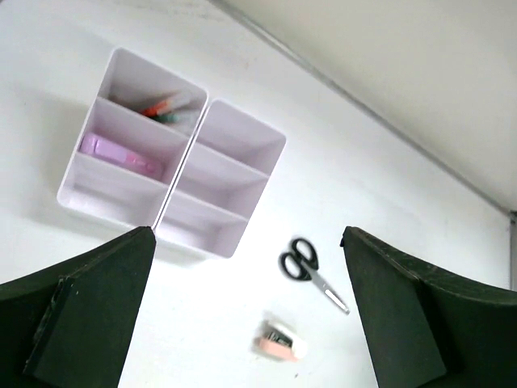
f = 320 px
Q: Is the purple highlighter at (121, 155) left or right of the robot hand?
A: left
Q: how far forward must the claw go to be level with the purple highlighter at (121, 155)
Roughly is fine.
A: 162 mm
